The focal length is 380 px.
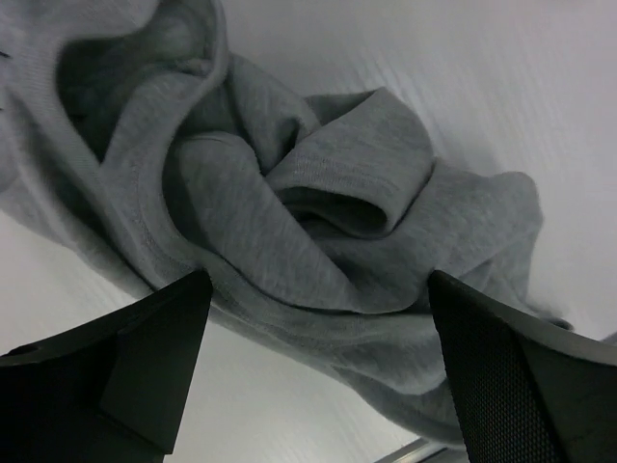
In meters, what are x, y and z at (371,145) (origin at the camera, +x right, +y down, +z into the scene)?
(0.022, -0.033, 0.142)

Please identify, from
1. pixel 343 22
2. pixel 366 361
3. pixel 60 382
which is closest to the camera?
pixel 60 382

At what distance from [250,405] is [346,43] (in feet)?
0.664

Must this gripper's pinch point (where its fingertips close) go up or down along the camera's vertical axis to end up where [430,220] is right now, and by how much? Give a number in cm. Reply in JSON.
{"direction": "up", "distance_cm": 2.3}

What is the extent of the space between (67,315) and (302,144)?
0.160 m

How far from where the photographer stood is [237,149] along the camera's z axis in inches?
4.98

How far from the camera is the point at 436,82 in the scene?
0.594 ft

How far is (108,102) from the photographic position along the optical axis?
14.4 centimetres

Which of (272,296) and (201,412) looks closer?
(272,296)

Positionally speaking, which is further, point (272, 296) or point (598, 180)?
point (598, 180)

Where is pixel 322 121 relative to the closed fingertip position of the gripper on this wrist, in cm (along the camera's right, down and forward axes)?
(0.3, -6.9, 1.9)

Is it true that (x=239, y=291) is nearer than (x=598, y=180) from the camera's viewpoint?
Yes

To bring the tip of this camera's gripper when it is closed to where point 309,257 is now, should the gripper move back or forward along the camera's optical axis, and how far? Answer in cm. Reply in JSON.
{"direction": "back", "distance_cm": 2.5}

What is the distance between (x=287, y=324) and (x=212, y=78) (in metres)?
0.092

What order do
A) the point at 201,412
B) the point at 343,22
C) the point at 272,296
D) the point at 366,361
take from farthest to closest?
the point at 201,412 > the point at 343,22 > the point at 366,361 > the point at 272,296

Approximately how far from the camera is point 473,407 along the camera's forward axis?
106 mm

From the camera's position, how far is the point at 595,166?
19.9 cm

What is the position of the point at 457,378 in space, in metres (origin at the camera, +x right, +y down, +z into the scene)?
(0.046, 0.046, 0.118)

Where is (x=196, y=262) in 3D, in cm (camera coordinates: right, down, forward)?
(-4.0, 1.0, 12.8)

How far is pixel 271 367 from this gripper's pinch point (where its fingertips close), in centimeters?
9.2

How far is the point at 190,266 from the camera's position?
12.9cm

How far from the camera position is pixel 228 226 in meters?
0.125

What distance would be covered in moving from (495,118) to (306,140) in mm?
110

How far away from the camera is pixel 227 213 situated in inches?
4.93

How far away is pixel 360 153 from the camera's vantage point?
0.139 metres

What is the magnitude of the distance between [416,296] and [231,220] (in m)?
0.072

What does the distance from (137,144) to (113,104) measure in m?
0.032
